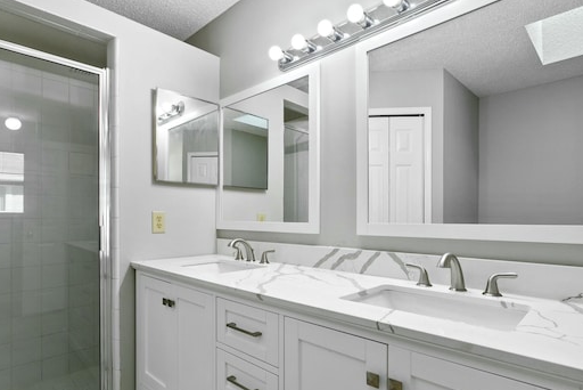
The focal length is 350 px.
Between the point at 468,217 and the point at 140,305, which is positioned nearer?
the point at 468,217

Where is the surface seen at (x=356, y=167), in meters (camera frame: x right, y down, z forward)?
(0.29, -0.12, 1.57)

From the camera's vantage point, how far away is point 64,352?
1.74m

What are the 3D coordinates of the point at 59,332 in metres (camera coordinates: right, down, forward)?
(-1.20, 0.71, 1.74)

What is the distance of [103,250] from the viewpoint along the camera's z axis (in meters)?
1.80

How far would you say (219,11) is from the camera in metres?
2.34

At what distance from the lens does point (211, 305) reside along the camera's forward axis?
1.34 m

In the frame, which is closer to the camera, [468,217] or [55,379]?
[468,217]

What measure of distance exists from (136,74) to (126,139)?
14.5 inches

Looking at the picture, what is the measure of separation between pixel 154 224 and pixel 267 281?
35.8 inches

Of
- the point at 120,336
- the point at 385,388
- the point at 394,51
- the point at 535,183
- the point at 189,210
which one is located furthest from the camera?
the point at 189,210

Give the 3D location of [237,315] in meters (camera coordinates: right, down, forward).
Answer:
(-0.20, 0.43, 1.23)

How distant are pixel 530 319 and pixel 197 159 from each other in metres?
1.81

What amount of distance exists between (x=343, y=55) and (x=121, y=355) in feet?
6.15

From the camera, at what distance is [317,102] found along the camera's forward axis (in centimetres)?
173

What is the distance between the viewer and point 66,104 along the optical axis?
1.79 m

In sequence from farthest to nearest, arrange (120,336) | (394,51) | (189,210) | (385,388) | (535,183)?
(189,210)
(120,336)
(394,51)
(535,183)
(385,388)

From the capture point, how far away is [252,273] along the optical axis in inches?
61.2

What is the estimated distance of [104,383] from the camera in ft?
5.73

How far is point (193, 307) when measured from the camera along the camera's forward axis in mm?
1428

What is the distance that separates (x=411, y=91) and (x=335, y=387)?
44.8 inches

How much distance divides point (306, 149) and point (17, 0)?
56.8 inches

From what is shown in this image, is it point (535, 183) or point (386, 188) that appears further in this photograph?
point (386, 188)
